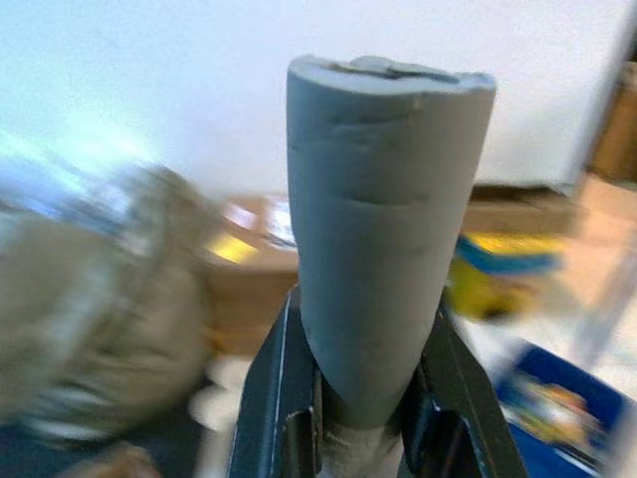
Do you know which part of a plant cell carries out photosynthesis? The chloroplast
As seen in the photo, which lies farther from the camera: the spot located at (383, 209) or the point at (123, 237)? The point at (123, 237), I'd say.
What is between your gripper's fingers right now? A grey, tapered, rounded object
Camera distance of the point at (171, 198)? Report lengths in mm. 992 millimetres or so.
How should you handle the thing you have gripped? Keep a steady, moderate grip and move it slowly so it doesn't slip or tilt.
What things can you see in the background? A greyish-green bag-like bundle, cardboard boxes, a yellow-and-blue container, a blue bin with items in it, and a pale wall
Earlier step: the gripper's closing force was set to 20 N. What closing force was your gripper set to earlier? 20 N
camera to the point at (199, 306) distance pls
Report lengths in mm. I'd say 924 millimetres.
